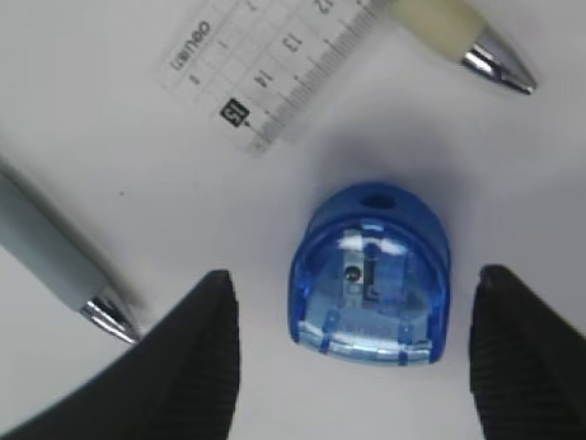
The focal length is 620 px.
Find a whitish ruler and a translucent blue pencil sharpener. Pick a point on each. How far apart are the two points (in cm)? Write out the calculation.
Whitish ruler: pixel (281, 26), depth ≈ 12.5 cm
Translucent blue pencil sharpener: pixel (369, 284), depth ≈ 13.7 cm
Difference across the image ≈ 5.7 cm
Depth difference = 13.7 − 12.5 = 1.2 cm
Distance = √(difference across the image² + depth difference²) = √(5.7² + 1.2²) = 5.8 cm
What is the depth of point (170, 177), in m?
0.153
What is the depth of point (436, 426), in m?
0.170
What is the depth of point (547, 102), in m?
0.134
